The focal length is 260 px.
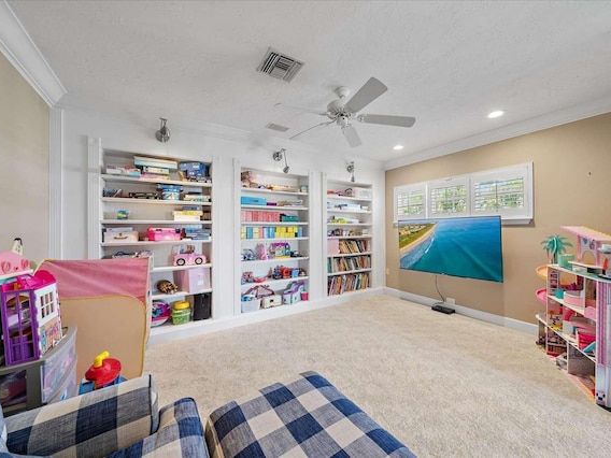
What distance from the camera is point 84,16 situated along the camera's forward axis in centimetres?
157

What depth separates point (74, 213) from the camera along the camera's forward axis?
8.66ft

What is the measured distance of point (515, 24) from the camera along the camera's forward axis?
1491 mm

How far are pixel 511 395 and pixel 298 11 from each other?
2909 mm

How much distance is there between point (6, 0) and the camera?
1.47 meters

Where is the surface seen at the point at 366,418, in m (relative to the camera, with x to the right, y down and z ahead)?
(0.25, 0.76, 1.02)

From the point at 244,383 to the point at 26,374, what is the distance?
129 centimetres

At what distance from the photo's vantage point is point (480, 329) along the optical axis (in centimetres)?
293

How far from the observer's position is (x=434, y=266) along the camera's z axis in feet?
11.7

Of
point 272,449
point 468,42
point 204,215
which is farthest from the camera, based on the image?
point 204,215

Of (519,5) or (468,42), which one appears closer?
(519,5)

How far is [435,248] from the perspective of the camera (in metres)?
3.56

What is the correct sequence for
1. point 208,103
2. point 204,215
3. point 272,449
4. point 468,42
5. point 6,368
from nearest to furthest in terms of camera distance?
point 272,449 → point 6,368 → point 468,42 → point 208,103 → point 204,215

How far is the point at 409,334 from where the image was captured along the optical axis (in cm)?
283

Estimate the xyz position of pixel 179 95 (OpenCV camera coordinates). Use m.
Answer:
(-1.16, -1.24, 2.44)

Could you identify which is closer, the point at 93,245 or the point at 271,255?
the point at 93,245

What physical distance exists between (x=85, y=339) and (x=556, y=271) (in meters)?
3.80

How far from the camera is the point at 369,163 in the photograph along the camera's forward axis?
14.9ft

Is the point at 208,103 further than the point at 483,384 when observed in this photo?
Yes

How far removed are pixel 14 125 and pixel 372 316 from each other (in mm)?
3881

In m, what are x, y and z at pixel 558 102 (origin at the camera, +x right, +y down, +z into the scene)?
(2.49, -1.24, 2.38)

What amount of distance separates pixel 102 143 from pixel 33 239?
1105 mm

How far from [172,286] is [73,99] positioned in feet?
6.78
